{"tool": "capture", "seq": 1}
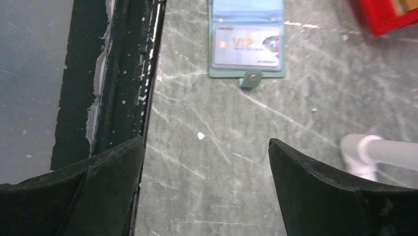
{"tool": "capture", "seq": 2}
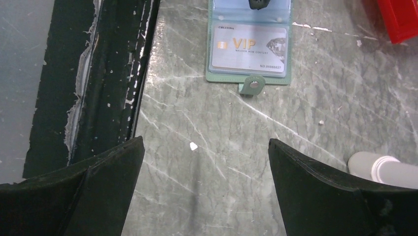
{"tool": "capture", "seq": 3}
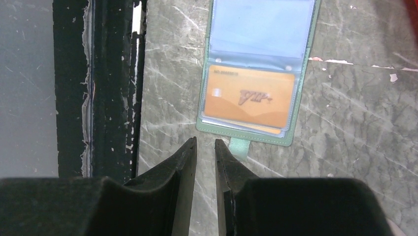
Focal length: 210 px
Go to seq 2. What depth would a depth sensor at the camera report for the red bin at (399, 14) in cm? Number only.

23.1

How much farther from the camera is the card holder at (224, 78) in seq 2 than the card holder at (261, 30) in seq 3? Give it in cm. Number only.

5.1

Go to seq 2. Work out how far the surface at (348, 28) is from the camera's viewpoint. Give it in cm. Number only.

26.6

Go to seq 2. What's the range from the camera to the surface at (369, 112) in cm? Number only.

26.5

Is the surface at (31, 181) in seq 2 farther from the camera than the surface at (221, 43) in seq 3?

no

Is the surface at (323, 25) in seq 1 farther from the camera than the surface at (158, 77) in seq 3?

yes

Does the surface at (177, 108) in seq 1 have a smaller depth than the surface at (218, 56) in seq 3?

no

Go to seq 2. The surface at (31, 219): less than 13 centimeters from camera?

yes

